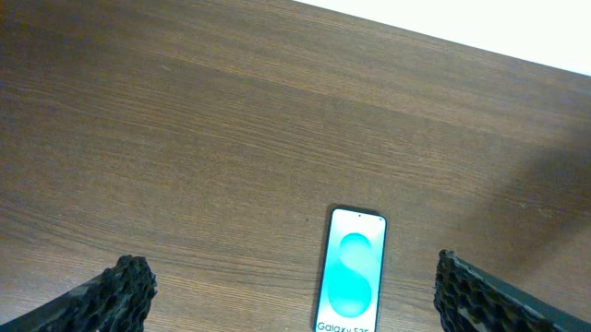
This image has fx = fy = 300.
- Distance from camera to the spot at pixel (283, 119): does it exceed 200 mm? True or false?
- true
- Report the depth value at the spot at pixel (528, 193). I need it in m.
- about 0.443 m
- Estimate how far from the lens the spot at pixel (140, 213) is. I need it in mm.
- about 371 mm
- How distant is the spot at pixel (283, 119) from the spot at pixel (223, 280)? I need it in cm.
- about 22.6 cm
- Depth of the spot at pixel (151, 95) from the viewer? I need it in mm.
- about 407 mm
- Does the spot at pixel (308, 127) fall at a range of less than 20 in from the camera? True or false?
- true
